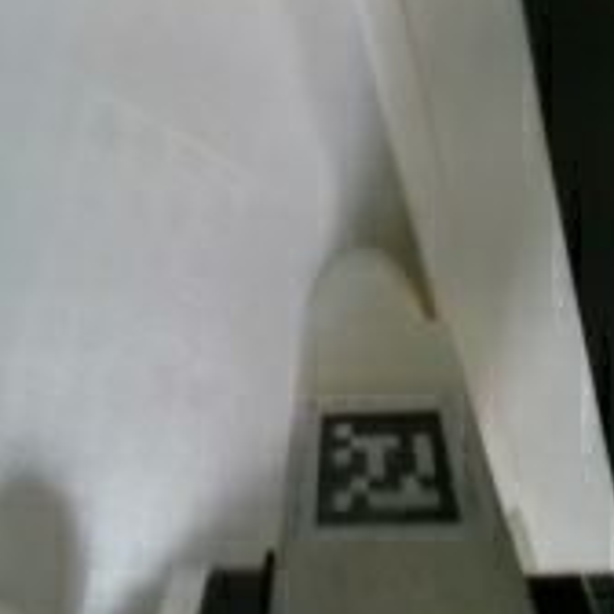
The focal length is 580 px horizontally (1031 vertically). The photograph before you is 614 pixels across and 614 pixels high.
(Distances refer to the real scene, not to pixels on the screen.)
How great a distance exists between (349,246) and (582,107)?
61mm

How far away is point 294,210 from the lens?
0.141 m

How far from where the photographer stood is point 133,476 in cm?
15.3

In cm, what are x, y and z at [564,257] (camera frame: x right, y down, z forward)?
(5.3, -0.6, 11.6)

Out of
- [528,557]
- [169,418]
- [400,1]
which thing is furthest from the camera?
[169,418]

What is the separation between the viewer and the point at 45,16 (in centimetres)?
13.2

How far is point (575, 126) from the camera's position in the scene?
0.457 ft

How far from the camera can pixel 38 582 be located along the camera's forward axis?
0.159 metres

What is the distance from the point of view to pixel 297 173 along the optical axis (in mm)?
139

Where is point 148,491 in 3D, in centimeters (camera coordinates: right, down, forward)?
(-4.1, 2.7, 15.4)

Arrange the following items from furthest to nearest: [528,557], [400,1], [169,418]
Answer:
[169,418] → [528,557] → [400,1]

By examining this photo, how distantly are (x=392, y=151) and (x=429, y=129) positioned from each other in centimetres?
2.7

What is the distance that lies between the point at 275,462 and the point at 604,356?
9.0 centimetres

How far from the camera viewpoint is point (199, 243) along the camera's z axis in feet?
0.465

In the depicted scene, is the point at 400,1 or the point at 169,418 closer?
the point at 400,1

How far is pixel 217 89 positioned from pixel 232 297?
29mm

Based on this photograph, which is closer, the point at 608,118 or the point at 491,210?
the point at 491,210

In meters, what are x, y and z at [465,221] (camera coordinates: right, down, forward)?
(0.032, -0.010, 0.115)

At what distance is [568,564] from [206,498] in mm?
91

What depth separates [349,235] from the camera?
0.466 feet

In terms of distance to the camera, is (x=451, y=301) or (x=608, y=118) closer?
(x=451, y=301)

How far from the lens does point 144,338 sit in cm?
14.6
